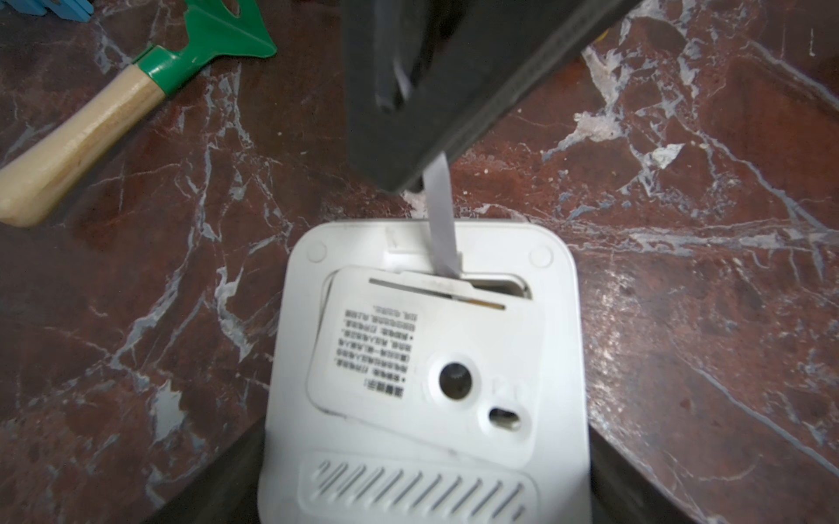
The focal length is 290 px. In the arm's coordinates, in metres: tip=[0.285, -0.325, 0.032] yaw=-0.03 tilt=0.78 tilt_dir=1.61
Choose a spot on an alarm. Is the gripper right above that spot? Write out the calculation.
Alarm: pixel (427, 362)
Where the gripper would land: (418, 426)
Gap right in the image: about 0.003 m
Gap up in the image: about 0.018 m
Image right, in the arm's axes = (cos(yaw), sin(yaw)) = (cos(-0.03), sin(-0.03)) = (1.000, -0.030)
Image up, in the arm's axes = (-sin(yaw), cos(yaw)) = (0.030, 1.000)
Move = gap right * image right + gap up * image up = 0.003 * (1.000, -0.030) + 0.018 * (0.030, 1.000) = (0.004, 0.018) m
New position = tip + move = (0.285, -0.325) + (0.004, 0.018) = (0.289, -0.307) m
Distance to move = sqrt(0.004^2 + 0.018^2) = 0.018 m
Lined up (within 0.02 m)? 0.018 < 0.02, so yes
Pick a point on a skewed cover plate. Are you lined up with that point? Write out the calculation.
Skewed cover plate: pixel (476, 344)
Where the gripper would land: (418, 426)
Gap right in the image: about 0.016 m
Gap up in the image: about 0.023 m
Image right, in the arm's axes = (cos(yaw), sin(yaw)) = (cos(-0.03), sin(-0.03)) = (1.000, -0.030)
Image up, in the arm's axes = (-sin(yaw), cos(yaw)) = (0.030, 1.000)
Move = gap right * image right + gap up * image up = 0.016 * (1.000, -0.030) + 0.023 * (0.030, 1.000) = (0.017, 0.023) m
New position = tip + move = (0.285, -0.325) + (0.017, 0.023) = (0.302, -0.302) m
Distance to move = sqrt(0.017^2 + 0.023^2) = 0.029 m
Lined up (within 0.02 m)? 0.029 >= 0.02, so no
